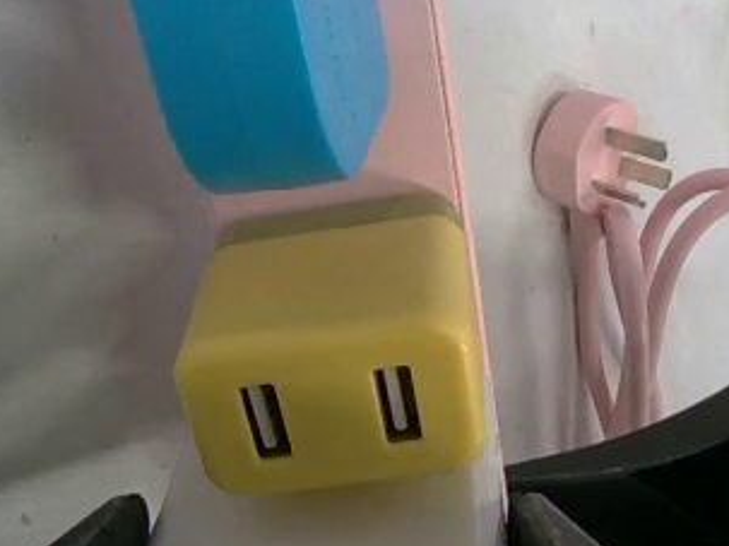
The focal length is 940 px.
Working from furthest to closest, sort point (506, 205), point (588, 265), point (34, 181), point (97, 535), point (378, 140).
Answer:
point (588, 265)
point (506, 205)
point (34, 181)
point (378, 140)
point (97, 535)

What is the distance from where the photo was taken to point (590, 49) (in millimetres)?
310

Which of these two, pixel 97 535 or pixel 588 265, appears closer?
pixel 97 535

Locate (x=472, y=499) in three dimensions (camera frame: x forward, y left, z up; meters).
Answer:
(0.130, -0.015, -0.032)

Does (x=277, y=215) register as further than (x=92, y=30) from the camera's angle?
No

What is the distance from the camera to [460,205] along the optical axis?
150 mm

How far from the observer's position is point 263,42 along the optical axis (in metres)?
0.102

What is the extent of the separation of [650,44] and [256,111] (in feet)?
0.888

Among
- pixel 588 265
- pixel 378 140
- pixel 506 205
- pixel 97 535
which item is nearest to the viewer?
pixel 97 535

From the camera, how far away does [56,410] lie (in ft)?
0.583

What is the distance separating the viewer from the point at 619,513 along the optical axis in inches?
8.69

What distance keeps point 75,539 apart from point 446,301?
56mm

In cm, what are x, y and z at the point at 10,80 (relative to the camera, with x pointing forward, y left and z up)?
(16.2, 6.0, 3.2)

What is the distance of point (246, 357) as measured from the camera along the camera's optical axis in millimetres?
119

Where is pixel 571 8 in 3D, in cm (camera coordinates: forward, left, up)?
(29.6, -6.4, 8.2)

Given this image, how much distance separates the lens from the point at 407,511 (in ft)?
0.424

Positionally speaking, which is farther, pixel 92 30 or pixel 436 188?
pixel 92 30

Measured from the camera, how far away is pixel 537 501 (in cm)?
13.2

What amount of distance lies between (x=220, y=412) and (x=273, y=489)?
1.4cm

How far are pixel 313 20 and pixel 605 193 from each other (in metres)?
0.205

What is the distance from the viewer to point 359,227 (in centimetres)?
14.2

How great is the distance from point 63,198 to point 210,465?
7.0 cm
